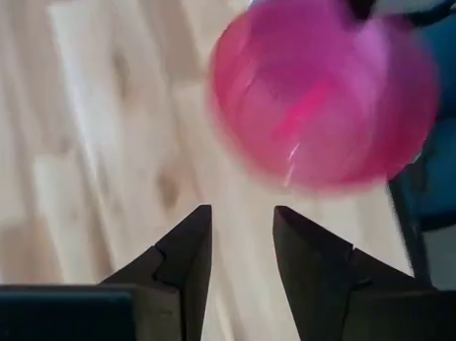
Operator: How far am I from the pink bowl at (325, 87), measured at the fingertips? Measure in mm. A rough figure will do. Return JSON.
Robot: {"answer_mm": 126}
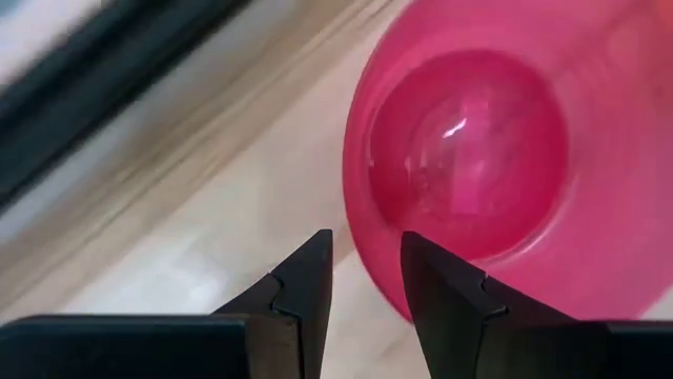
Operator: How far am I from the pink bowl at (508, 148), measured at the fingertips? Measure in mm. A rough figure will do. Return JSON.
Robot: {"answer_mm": 79}
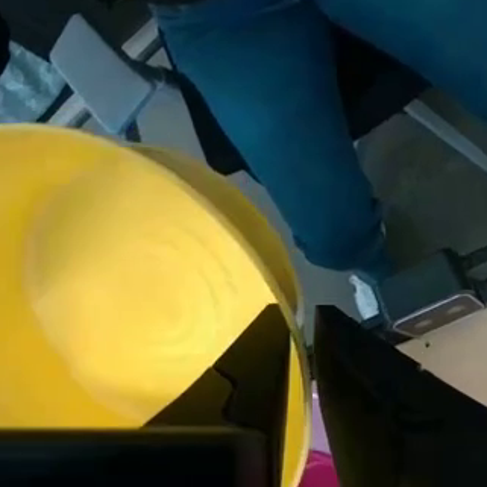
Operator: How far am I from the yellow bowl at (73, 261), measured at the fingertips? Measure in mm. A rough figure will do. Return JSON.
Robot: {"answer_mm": 83}
